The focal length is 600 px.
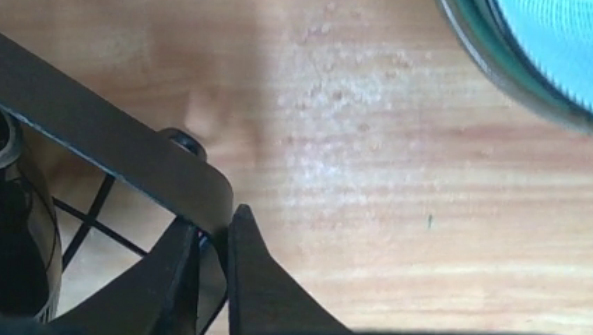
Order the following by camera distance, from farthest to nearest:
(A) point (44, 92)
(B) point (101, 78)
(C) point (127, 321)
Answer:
1. (B) point (101, 78)
2. (A) point (44, 92)
3. (C) point (127, 321)

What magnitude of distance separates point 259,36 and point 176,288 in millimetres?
112

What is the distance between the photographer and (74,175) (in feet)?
0.642

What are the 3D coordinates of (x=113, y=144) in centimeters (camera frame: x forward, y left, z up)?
(12.9, 4.0, 0.5)

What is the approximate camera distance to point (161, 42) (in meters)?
0.185

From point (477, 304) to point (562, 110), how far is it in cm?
11.3

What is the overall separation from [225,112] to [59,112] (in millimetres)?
75

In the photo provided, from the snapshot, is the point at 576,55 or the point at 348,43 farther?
the point at 348,43

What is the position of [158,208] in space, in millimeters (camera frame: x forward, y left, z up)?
(203, 47, -14)

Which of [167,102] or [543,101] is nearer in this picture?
[543,101]

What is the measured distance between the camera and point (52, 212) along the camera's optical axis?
5.84 inches

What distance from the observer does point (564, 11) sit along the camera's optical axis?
0.505 feet

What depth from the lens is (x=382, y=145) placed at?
0.664ft

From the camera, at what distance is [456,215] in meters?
0.213

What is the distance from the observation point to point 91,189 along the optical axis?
0.198m

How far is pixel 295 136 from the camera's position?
19.9cm

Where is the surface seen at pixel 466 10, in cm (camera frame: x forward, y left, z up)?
(12.6, -3.5, 3.2)

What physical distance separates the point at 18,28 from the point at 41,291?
0.294 ft

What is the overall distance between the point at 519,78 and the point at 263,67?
86mm

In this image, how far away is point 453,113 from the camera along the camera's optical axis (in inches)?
7.92

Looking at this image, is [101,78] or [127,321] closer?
[127,321]

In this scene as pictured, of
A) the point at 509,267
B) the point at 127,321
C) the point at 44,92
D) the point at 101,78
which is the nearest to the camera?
the point at 127,321

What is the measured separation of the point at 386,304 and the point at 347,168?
0.054 m
